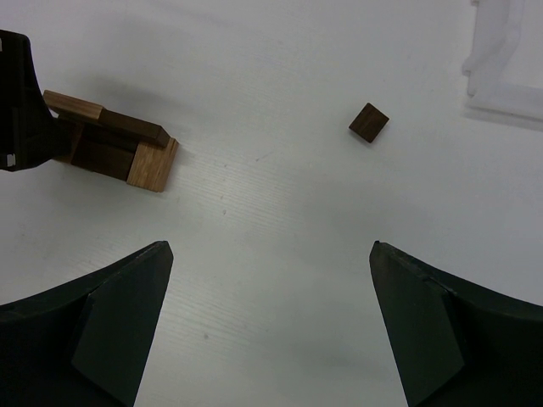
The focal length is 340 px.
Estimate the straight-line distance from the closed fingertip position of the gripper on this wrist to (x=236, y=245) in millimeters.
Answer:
212

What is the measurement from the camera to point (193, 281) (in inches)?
13.85

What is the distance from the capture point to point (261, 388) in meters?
0.34

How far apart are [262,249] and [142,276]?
0.793 ft

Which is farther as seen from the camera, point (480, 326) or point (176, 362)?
point (176, 362)

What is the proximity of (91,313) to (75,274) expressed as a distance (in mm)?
314

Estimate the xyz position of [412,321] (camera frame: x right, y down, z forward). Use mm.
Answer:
(45, 37, 104)

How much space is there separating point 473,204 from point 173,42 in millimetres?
384

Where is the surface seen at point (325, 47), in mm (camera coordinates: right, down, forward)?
(66, -179, 384)

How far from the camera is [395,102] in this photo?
377mm

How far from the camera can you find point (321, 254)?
356mm

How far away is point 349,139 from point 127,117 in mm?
230

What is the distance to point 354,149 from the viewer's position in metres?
0.37

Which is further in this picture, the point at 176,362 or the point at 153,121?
the point at 153,121

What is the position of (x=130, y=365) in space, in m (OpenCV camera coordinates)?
(-0.045, 0.054, 0.109)

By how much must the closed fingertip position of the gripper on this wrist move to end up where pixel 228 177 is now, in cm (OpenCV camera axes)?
(-4.3, -4.7, 21.6)

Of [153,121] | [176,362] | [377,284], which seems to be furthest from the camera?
[153,121]

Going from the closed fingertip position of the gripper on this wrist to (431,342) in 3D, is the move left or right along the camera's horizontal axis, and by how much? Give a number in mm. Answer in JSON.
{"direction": "right", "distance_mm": 45}

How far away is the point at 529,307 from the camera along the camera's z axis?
7.4cm

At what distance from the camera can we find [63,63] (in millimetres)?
379

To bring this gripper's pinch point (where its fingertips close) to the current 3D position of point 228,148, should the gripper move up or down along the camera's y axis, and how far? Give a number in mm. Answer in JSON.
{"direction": "up", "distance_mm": 79}

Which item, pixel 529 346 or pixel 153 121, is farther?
pixel 153 121

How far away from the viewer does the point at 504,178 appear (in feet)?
1.21

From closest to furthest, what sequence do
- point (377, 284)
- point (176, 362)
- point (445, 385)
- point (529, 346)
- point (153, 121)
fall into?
point (529, 346) < point (445, 385) < point (377, 284) < point (176, 362) < point (153, 121)

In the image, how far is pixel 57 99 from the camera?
1.024 ft

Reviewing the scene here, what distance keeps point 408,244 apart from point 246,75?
0.26m

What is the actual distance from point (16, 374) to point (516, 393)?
9.5cm
